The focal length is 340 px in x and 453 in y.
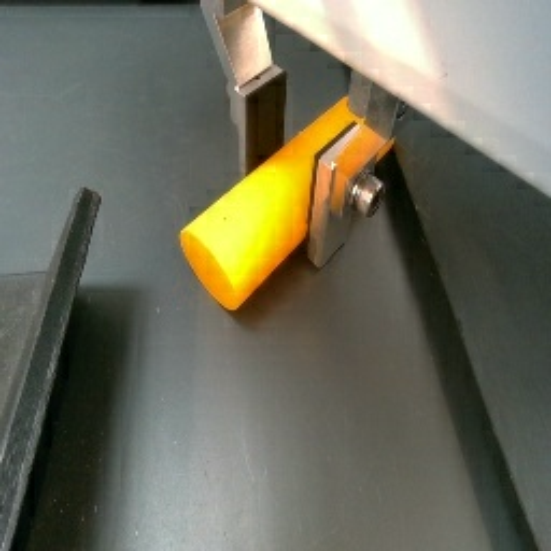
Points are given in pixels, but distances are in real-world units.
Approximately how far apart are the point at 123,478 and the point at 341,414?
2.73 inches

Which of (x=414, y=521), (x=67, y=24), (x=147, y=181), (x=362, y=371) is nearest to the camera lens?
(x=414, y=521)

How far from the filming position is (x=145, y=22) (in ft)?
0.804

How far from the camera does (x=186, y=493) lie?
99 mm

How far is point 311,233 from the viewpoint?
13.3cm

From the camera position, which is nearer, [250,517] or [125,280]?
[250,517]

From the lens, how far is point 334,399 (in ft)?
0.373

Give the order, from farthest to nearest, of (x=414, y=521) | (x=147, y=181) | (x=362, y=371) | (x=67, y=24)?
(x=67, y=24), (x=147, y=181), (x=362, y=371), (x=414, y=521)

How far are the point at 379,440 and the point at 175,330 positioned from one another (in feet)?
0.251

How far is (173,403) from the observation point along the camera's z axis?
112 mm

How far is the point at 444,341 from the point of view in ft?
0.408

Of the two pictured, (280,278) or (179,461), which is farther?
(280,278)

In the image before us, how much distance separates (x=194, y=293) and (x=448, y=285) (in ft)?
0.311

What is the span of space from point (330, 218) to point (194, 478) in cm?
8.0

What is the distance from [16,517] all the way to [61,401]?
0.050m

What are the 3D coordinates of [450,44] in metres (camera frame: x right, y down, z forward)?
(0.033, -0.032, 0.060)

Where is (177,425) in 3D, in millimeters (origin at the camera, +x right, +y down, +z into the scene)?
(-30, 36, 109)

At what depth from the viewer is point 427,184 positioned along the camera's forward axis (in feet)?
0.457

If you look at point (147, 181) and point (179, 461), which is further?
point (147, 181)

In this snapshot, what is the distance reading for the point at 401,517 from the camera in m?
0.097

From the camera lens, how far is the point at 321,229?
0.415 feet

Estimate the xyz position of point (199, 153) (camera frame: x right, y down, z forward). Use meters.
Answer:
(-0.036, -0.048, 0.174)
